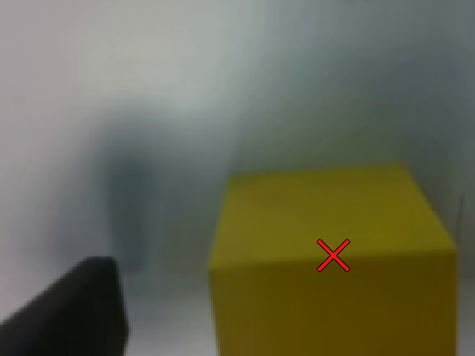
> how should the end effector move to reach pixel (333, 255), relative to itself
Right: 0.2 cm / up: 2.6 cm / back: 2.8 cm.
